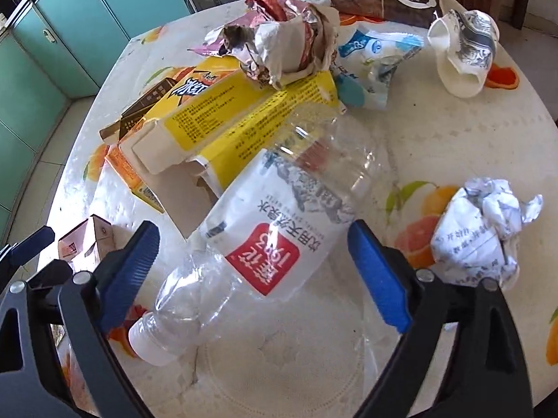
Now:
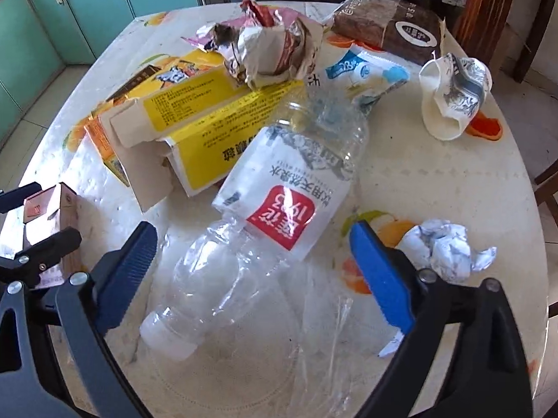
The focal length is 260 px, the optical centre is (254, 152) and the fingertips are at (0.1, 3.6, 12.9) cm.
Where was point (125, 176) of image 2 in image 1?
[158, 203]
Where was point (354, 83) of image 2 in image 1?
[367, 59]
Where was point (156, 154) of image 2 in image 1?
[188, 175]
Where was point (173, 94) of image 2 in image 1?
[195, 109]
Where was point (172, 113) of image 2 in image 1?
[197, 129]
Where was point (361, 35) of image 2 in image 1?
[361, 9]
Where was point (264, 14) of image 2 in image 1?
[274, 7]
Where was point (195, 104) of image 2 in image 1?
[220, 115]
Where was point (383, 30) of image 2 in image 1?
[381, 0]
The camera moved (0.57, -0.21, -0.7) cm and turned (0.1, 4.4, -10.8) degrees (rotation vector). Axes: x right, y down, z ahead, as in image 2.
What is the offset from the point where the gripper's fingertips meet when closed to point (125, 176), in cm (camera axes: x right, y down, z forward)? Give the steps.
Same point in image 1: (158, 203)
Lens distortion: too large to triangulate
Depth by eye ≈ 15.2 cm
Right of the camera ≈ -8.3 cm
Down from the camera ≈ 1.6 cm
From the fingertips = (right, down, depth) − fingertips = (-8.3, 1.6, 15.2) − (0.1, 3.6, 12.9) = (-8.4, -2.0, 2.3) cm
Between the fingers? no
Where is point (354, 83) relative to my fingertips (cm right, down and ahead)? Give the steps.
Same point in image 1: (367, 59)
Lens distortion: too large to triangulate
Depth by eye ≈ 20.2 cm
Right of the camera ≈ 8.4 cm
Down from the camera ≈ -5.8 cm
From the fingertips = (right, down, depth) − fingertips = (8.4, -5.8, 20.2) − (0.1, 3.6, 12.9) = (8.3, -9.4, 7.3) cm
Between the fingers? no
